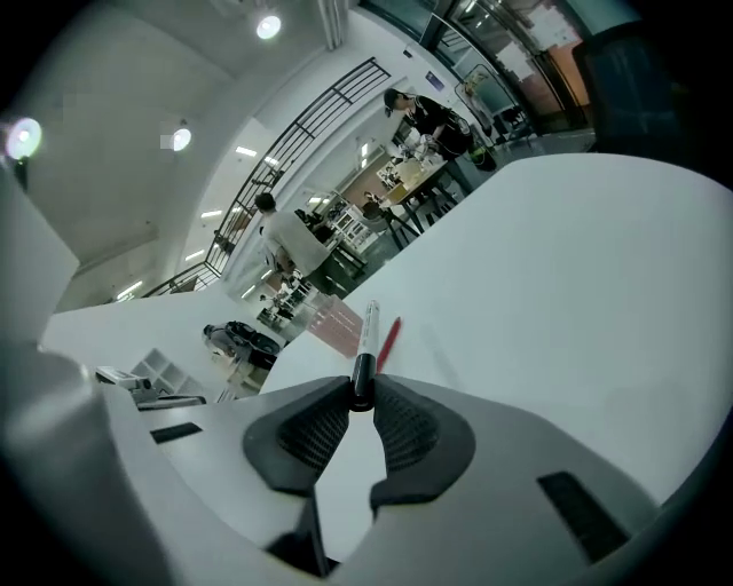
Along the camera's viewing axis, pixel 432,185 is one hundred thirty-three centimetres out.
Along the camera's viewing axis, pixel 257,245 is four hundred forty-nine centimetres out.
Along the camera's viewing axis, pixel 261,373 is two hundred fifty-four centimetres out.
Along the camera's viewing axis, pixel 486,284 is twenty-one centimetres out.
Along the camera's viewing axis, pixel 234,275 is four hundred seventy centimetres out.
Along the camera's viewing axis, pixel 312,355 is forty-seven centimetres out.
The camera sees pixel 428,402 at a depth of seven centimetres.
The estimated distance from pixel 486,284 to pixel 432,185 is one hundred fifty-one centimetres.
